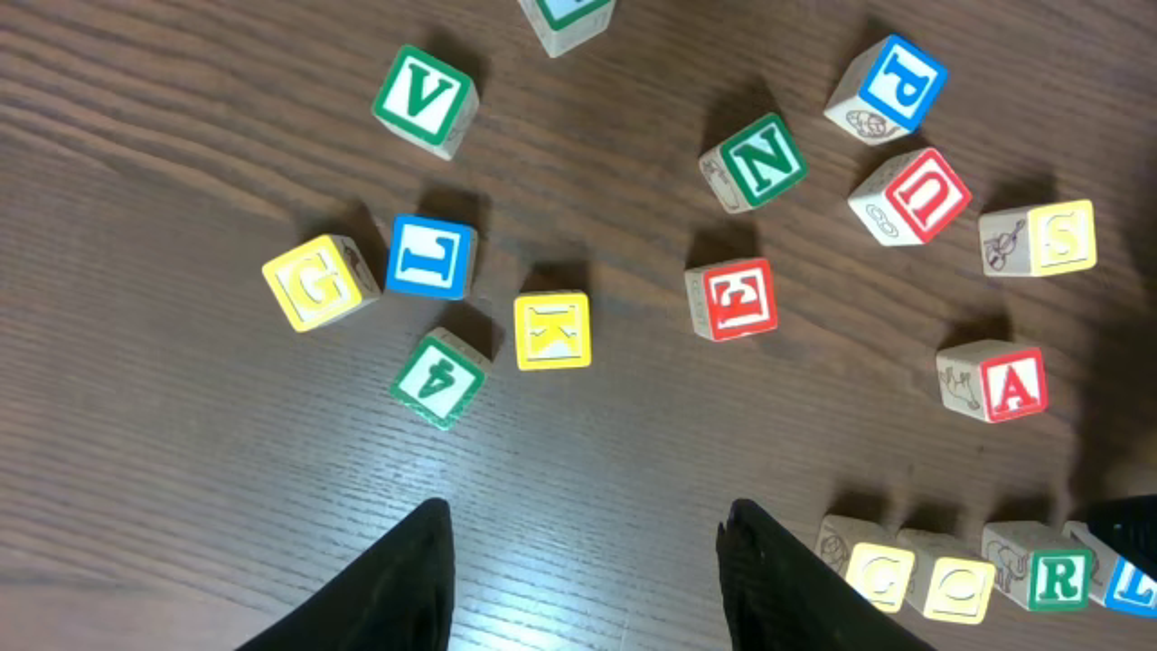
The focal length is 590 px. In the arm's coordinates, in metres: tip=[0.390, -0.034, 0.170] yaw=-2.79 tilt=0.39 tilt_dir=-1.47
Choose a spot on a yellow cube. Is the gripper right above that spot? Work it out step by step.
Yellow cube: at (552, 313)
Going straight down, the gripper lands at: (541, 370)
Error right in the picture ≈ 0.003 m
Error up in the picture ≈ 0.028 m
Picture right, in the arm's axes = (cos(yaw), sin(yaw)) = (cos(-2.79), sin(-2.79)) = (-0.939, -0.344)
Picture up, in the arm's axes = (-sin(yaw), cos(yaw)) = (0.344, -0.939)
Move = error right × picture right + error up × picture up = 0.003 × (-0.939, -0.344) + 0.028 × (0.344, -0.939) = (0.007, -0.027) m
Target = tip + move = (0.390, -0.034) + (0.007, -0.027) = (0.397, -0.061) m
Distance to move = √(0.007² + (-0.027)²) = 0.028 m
Lined up (within 0.02 m)? 0.028 ≥ 0.02, so no
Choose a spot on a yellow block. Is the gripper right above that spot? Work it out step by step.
Yellow block: at (1062, 237)
Going straight down, the gripper lands at: (541, 370)
Error right in the picture ≈ 0.225 m
Error up in the picture ≈ 0.061 m
Picture right, in the arm's axes = (cos(yaw), sin(yaw)) = (cos(-2.79), sin(-2.79)) = (-0.939, -0.344)
Picture up, in the arm's axes = (-sin(yaw), cos(yaw)) = (0.344, -0.939)
Move = error right × picture right + error up × picture up = 0.225 × (-0.939, -0.344) + 0.061 × (0.344, -0.939) = (-0.190, -0.135) m
Target = tip + move = (0.390, -0.034) + (-0.190, -0.135) = (0.200, -0.169) m
Distance to move = √((-0.190)² + (-0.135)²) = 0.233 m
Lined up (within 0.02 m)? 0.233 ≥ 0.02, so no
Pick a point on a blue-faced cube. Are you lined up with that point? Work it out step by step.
Blue-faced cube: at (893, 80)
Going straight down, the gripper lands at: (541, 370)
Error right in the picture ≈ 0.144 m
Error up in the picture ≈ 0.124 m
Picture right, in the arm's axes = (cos(yaw), sin(yaw)) = (cos(-2.79), sin(-2.79)) = (-0.939, -0.344)
Picture up, in the arm's axes = (-sin(yaw), cos(yaw)) = (0.344, -0.939)
Move = error right × picture right + error up × picture up = 0.144 × (-0.939, -0.344) + 0.124 × (0.344, -0.939) = (-0.093, -0.166) m
Target = tip + move = (0.390, -0.034) + (-0.093, -0.166) = (0.297, -0.200) m
Distance to move = √((-0.093)² + (-0.166)²) = 0.190 m
Lined up (within 0.02 m)? 0.190 ≥ 0.02, so no
